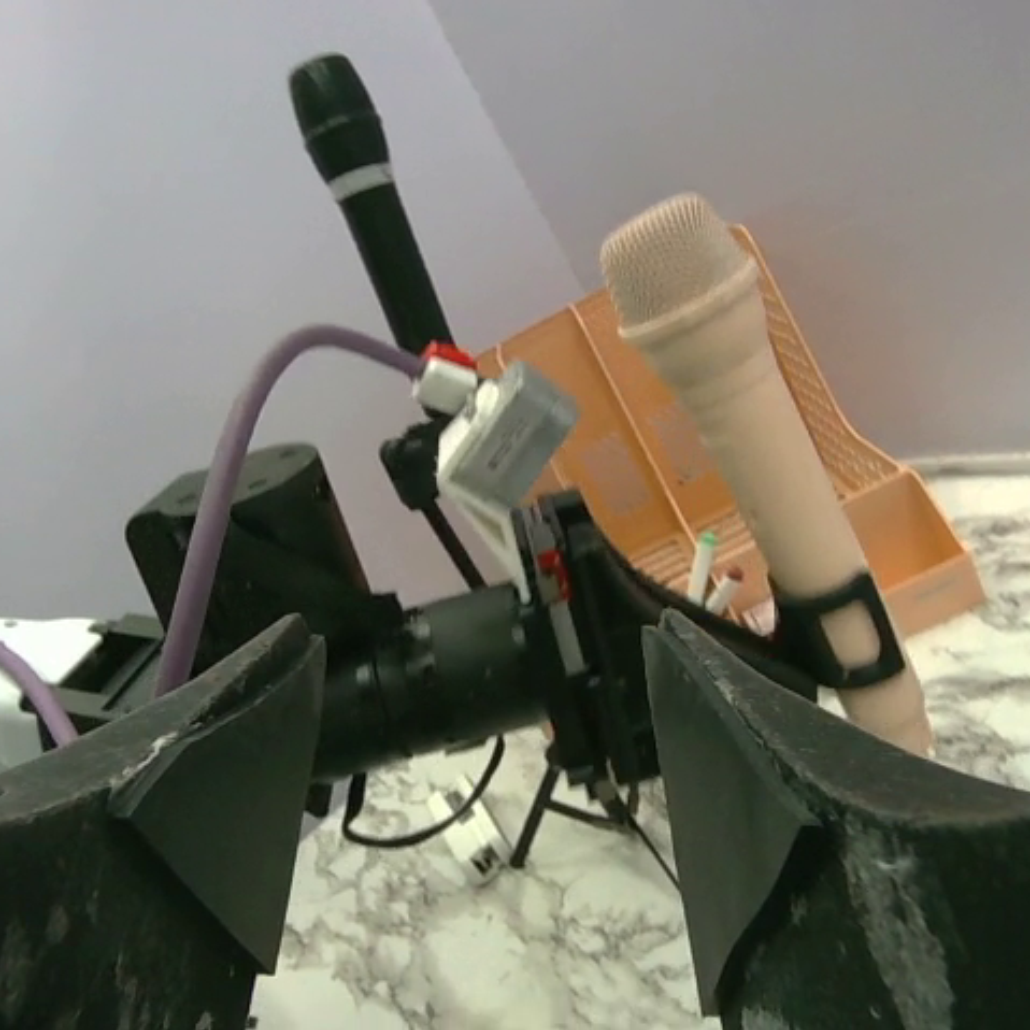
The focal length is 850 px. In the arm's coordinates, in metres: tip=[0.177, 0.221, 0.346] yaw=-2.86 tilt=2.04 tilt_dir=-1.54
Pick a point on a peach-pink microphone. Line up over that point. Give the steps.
Peach-pink microphone: at (682, 280)
Where the gripper would land: below the image
Gap right in the image ≈ 0.074 m
Gap up in the image ≈ 0.137 m
Image right, in the arm's axes = (cos(yaw), sin(yaw)) = (cos(-2.86), sin(-2.86)) = (-0.961, -0.278)
Image up, in the arm's axes = (-sin(yaw), cos(yaw)) = (0.278, -0.961)
Move = gap right · image right + gap up · image up = 0.074 · (-0.961, -0.278) + 0.137 · (0.278, -0.961) = (-0.033, -0.152) m
New position = tip + move = (0.177, 0.221) + (-0.033, -0.152) = (0.144, 0.069) m
Distance to move = √((-0.033)² + (-0.152)²) = 0.156 m
Lined up before moving (within 0.02 m)? 0.156 ≥ 0.02, so no
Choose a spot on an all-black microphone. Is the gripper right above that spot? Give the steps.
All-black microphone: at (338, 119)
Where the gripper would land: below the image
Gap right in the image ≈ -0.024 m
Gap up in the image ≈ 0.354 m
Image right, in the arm's axes = (cos(yaw), sin(yaw)) = (cos(-2.86), sin(-2.86)) = (-0.961, -0.278)
Image up, in the arm's axes = (-sin(yaw), cos(yaw)) = (0.278, -0.961)
Move = gap right · image right + gap up · image up = -0.024 · (-0.961, -0.278) + 0.354 · (0.278, -0.961) = (0.121, -0.334) m
New position = tip + move = (0.177, 0.221) + (0.121, -0.334) = (0.298, -0.113) m
Distance to move = √(0.121² + (-0.334)²) = 0.355 m
Lined up (within 0.02 m)? 0.355 ≥ 0.02, so no
